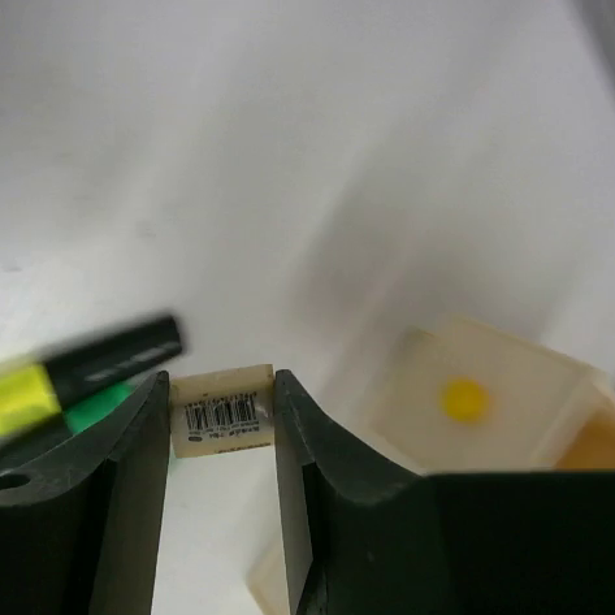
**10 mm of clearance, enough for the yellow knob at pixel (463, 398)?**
no

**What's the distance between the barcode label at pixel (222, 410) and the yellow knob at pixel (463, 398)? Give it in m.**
0.131 m

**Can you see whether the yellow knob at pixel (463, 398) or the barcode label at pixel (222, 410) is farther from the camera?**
the yellow knob

